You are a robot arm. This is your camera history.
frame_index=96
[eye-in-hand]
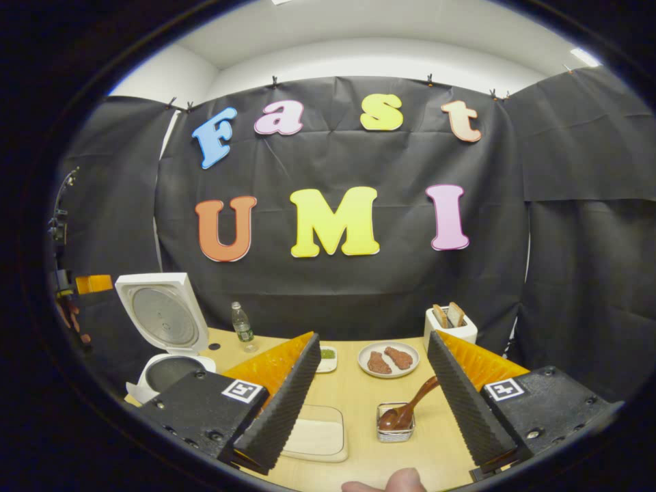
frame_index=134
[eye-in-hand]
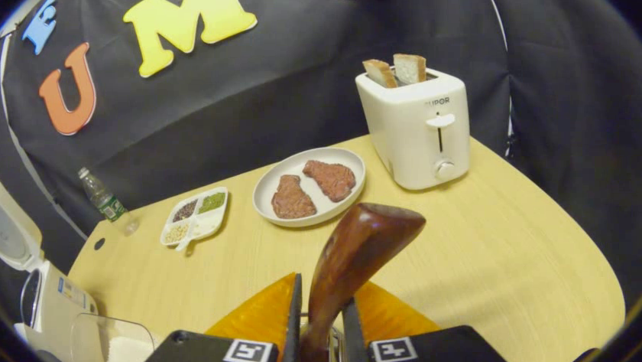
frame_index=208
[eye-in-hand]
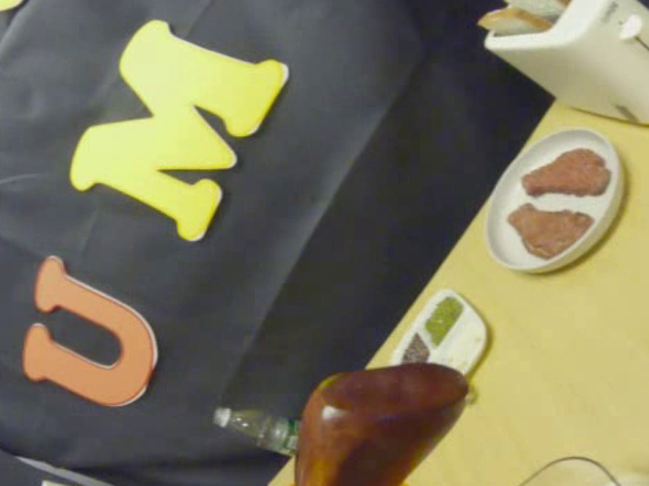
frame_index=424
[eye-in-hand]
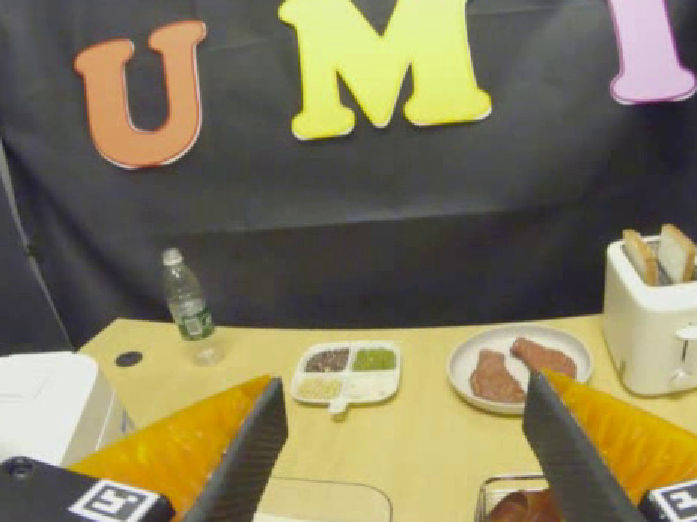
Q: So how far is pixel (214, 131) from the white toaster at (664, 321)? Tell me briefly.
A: Best guess: 813 mm.
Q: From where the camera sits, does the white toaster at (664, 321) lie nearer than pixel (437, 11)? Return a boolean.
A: true
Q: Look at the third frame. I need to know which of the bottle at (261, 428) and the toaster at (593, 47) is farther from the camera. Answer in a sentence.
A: I think the bottle.
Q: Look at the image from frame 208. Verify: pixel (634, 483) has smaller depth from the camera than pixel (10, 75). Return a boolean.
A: true
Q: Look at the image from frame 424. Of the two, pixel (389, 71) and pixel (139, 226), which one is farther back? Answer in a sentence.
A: That would be pixel (139, 226).
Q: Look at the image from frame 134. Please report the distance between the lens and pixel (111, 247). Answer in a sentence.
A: That's 465 mm.
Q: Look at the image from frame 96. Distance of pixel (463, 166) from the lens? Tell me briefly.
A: 811 mm.
